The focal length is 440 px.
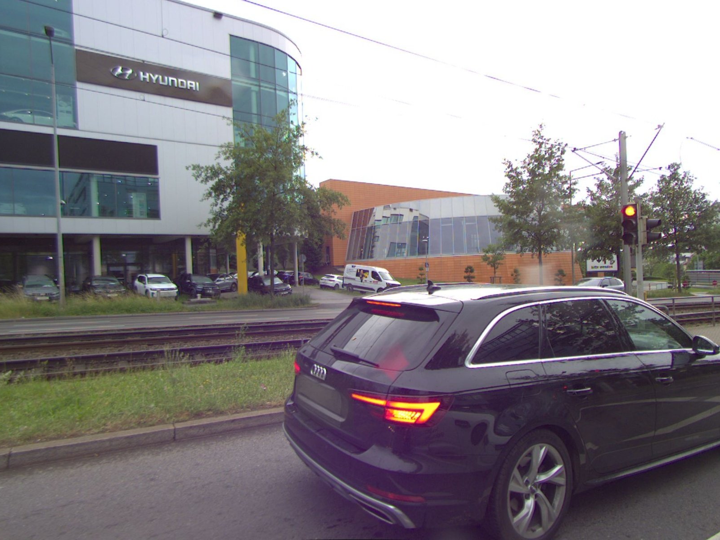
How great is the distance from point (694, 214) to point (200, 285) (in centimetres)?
5288

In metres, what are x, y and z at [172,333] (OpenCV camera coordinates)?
(-5.02, 1.62, 11.84)

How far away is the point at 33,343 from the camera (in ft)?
29.9

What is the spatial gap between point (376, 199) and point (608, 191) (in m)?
33.7

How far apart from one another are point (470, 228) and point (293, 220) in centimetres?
5341

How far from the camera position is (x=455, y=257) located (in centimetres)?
5430

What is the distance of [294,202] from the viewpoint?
79.7 ft

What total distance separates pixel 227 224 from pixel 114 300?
640cm

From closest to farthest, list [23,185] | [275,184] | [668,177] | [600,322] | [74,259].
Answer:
[600,322] < [275,184] < [23,185] < [74,259] < [668,177]

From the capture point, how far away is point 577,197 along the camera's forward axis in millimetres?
37051

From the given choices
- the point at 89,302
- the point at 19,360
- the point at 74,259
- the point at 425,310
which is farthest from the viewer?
the point at 74,259

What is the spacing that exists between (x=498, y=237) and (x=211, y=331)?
95.3ft

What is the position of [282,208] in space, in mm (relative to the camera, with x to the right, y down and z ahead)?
(-4059, -3096, 23345)

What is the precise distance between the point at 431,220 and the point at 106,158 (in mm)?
43816

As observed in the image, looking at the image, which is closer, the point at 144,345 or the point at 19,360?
the point at 19,360

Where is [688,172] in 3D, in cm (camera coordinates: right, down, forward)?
(3633, -1040, 4909)

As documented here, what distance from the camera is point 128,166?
3088 centimetres

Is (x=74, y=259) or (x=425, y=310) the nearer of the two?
(x=425, y=310)

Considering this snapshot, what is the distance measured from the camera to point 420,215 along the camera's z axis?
57.0m

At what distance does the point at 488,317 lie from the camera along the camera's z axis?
8.62ft

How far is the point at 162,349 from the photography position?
8.57 m

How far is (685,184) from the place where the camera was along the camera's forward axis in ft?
160

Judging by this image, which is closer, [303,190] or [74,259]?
[303,190]
